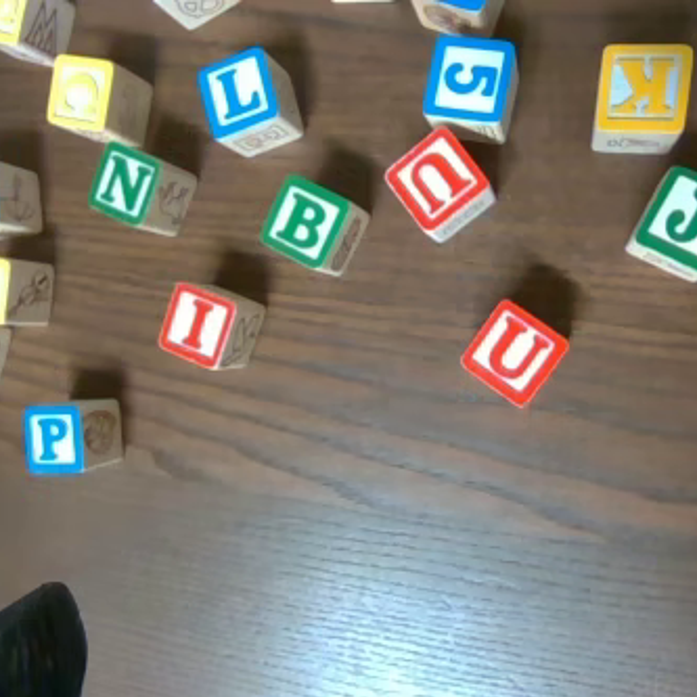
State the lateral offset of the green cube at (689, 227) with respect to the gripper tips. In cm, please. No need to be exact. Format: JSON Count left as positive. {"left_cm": -11}
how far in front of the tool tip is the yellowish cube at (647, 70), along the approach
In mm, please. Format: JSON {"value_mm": 187}
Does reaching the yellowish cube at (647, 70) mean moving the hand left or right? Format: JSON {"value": "right"}
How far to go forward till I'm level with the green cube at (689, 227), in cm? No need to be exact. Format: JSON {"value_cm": 16}
